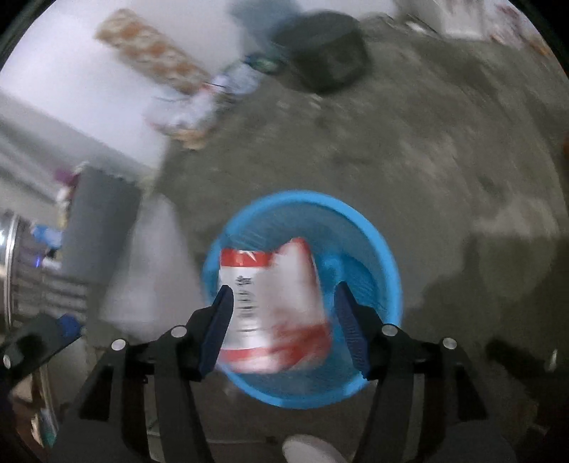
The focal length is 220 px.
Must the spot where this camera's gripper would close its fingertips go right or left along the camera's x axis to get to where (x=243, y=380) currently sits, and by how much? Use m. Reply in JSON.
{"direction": "left", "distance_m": 0.051}

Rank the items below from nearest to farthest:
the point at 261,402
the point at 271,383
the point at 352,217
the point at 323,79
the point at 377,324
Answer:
the point at 377,324 < the point at 352,217 < the point at 271,383 < the point at 261,402 < the point at 323,79

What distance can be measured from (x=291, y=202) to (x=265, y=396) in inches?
9.17

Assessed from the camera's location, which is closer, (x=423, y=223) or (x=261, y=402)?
(x=423, y=223)

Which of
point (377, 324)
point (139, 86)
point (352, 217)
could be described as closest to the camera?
point (377, 324)

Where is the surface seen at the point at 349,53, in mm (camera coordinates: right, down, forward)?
(176, -489, 416)

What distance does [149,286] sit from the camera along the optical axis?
0.790 metres

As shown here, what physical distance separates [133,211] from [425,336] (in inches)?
52.18

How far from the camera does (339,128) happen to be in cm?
50.7

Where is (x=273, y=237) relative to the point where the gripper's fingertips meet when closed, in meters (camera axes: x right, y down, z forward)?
(-0.015, -0.036, 0.176)

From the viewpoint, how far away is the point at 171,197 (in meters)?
0.852

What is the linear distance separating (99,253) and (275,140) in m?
0.967

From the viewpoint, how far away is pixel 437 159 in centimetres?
36.4

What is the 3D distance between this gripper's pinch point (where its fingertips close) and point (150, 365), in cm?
8.6

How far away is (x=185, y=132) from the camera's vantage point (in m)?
0.846

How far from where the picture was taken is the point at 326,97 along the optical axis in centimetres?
55.7

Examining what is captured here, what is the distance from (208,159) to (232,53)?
2.315 ft

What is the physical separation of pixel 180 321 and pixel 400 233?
26.98 inches

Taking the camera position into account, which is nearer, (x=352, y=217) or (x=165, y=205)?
(x=352, y=217)

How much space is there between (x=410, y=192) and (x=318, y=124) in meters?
0.314

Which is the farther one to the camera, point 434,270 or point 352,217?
point 434,270

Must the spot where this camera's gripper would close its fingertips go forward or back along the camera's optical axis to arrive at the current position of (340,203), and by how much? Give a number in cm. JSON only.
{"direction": "forward", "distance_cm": 8.4}

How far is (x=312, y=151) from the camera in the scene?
0.532m

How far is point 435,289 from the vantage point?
321 mm

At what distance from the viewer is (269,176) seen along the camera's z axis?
582mm

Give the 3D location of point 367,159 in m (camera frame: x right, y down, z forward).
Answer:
(0.189, -0.172, 0.449)

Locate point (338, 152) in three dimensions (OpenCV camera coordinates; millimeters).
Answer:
(132, -201, 493)
